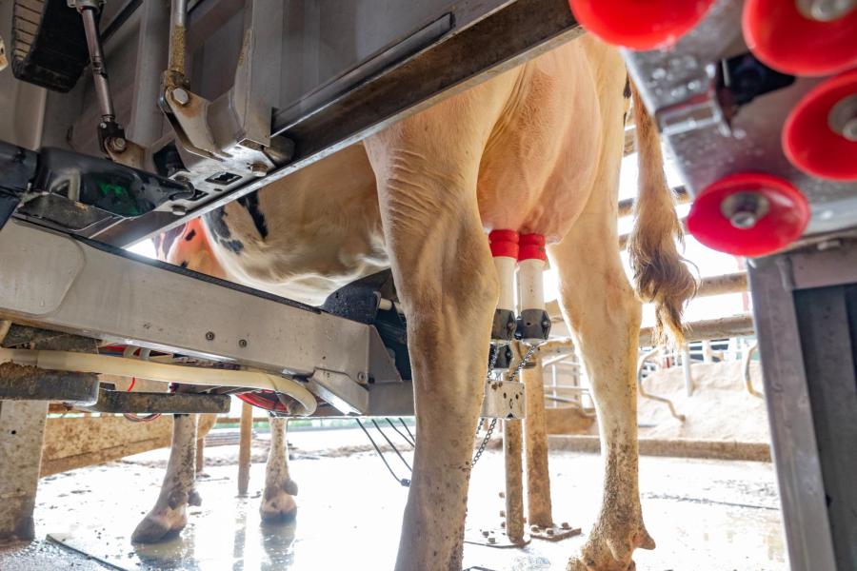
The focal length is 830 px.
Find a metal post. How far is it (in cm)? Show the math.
Position in the image: (536, 447)
Edge pixels: (534, 356), (540, 525)
Apparent span = sqrt((540 - 534)^2 + (525 - 356)^2) = 169 px
Real span: about 47.9 cm
Depth = focal length * real span / apparent span = 830 * 47.9 / 169 = 235.2 cm
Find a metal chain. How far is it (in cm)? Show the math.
Position in the image: (511, 380)
Edge pixels: (471, 467), (525, 344)
Apparent span = sqrt((525 - 471)^2 + (467 - 344)^2) = 134 px
Real span: about 30.1 cm
Depth = focal length * real span / apparent span = 830 * 30.1 / 134 = 186.4 cm
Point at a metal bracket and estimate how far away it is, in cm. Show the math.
Position in the image: (159, 403)
Edge pixels: (83, 406), (228, 404)
Apparent span = sqrt((228 - 83)^2 + (406 - 404)^2) = 145 px
Real span: about 29.2 cm
Depth = focal length * real span / apparent span = 830 * 29.2 / 145 = 167.1 cm
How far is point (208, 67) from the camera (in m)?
1.367
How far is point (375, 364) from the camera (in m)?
1.685
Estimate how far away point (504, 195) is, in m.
1.724
